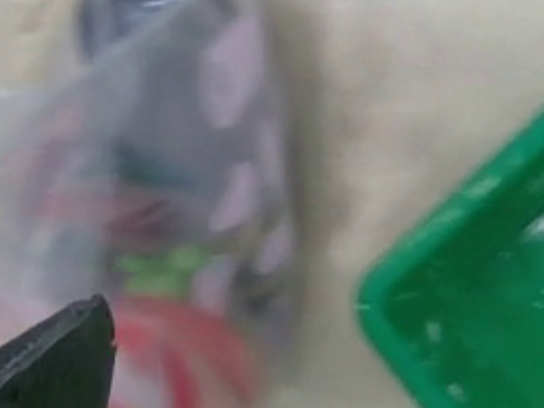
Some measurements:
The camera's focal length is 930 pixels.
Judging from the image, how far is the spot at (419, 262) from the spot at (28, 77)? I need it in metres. 0.267 metres
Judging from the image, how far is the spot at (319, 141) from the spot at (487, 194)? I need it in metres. 0.119 metres
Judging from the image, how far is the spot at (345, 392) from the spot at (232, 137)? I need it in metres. 0.143 metres
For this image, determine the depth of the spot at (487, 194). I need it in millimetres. 317 millimetres
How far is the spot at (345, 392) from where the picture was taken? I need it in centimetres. 41.8 centimetres
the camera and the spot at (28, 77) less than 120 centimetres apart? yes
